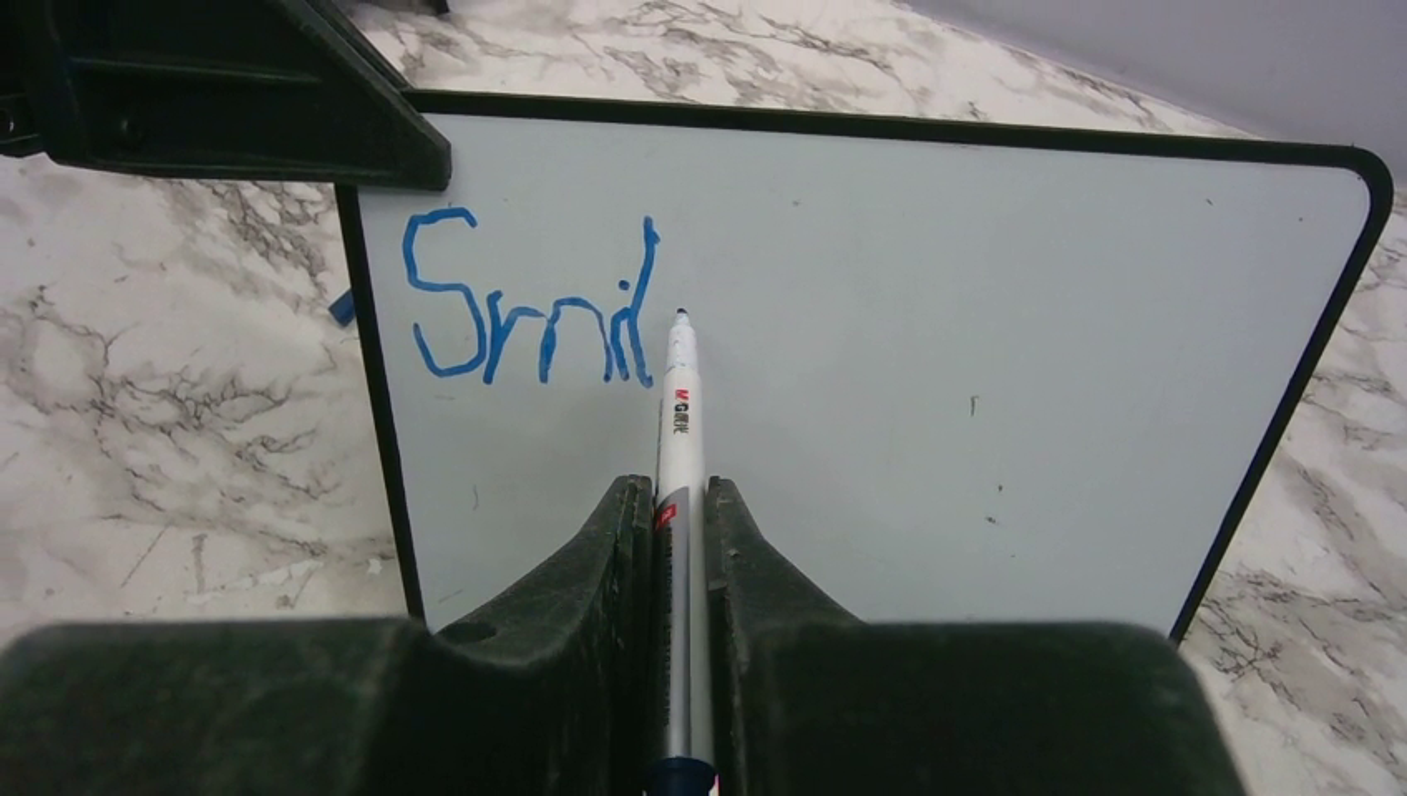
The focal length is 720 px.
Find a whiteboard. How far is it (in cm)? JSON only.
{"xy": [1012, 310], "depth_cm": 21.7}
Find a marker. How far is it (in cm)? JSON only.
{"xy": [676, 539], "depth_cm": 10.8}
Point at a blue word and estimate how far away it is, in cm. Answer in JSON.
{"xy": [490, 332], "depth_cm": 21.4}
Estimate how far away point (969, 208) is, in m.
0.202
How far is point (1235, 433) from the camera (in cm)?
23.9
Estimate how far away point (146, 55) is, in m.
0.162
